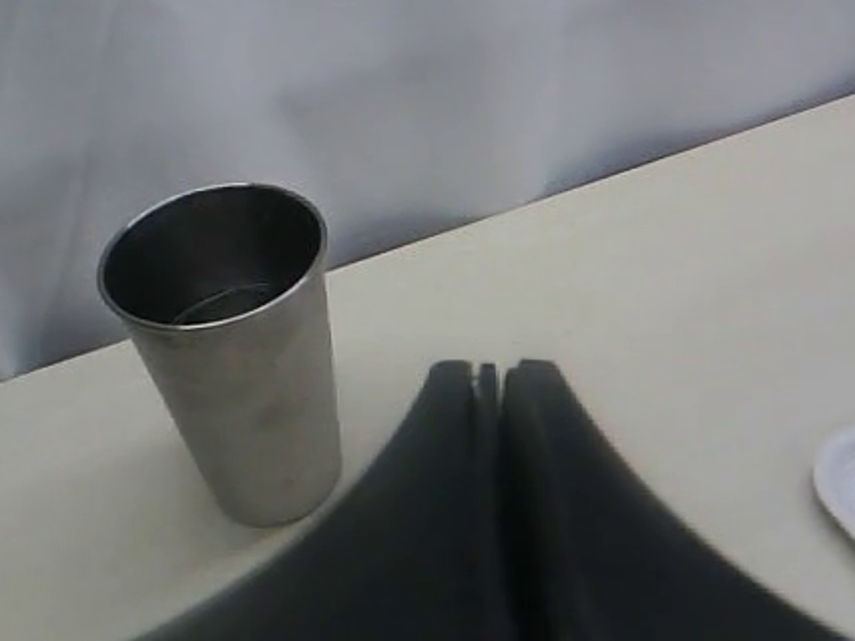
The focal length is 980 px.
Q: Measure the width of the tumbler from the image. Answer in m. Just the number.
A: 0.077
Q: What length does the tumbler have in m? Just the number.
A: 0.151
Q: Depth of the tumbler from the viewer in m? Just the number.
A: 0.380
